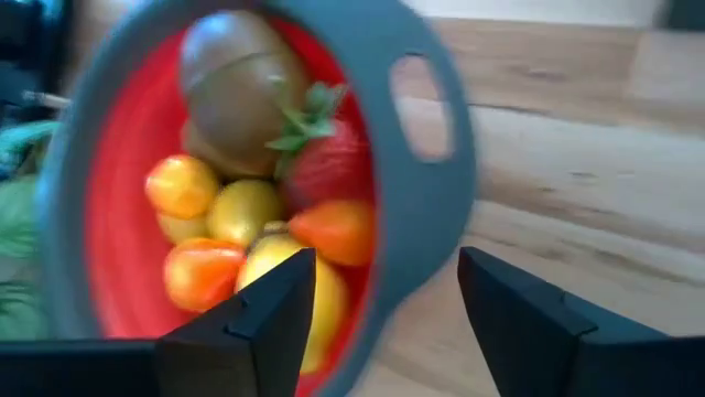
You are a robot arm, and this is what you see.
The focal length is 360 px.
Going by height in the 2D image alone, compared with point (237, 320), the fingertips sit higher.
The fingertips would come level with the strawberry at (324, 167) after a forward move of 3 centimeters.
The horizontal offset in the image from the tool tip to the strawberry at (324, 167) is 2 centimeters left.
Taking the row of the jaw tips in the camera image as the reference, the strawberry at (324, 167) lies above it.
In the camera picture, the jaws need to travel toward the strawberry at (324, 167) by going up.
